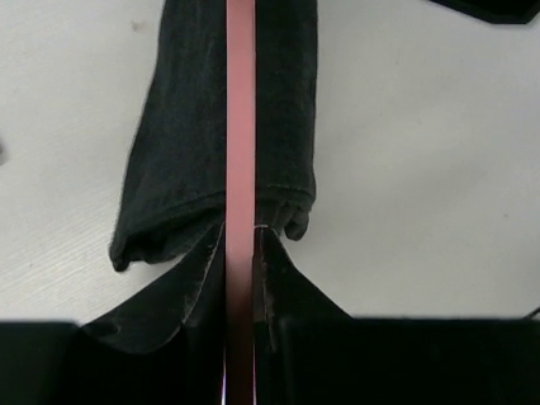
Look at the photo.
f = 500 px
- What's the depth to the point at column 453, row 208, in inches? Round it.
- 20 in.
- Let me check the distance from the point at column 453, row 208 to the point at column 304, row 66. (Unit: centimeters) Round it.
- 31 cm.
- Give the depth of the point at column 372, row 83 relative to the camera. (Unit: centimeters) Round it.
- 52 cm.
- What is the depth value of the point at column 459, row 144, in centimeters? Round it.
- 52 cm.
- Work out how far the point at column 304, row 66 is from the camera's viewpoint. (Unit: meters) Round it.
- 0.25 m.
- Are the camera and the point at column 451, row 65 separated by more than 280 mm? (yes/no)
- Yes.
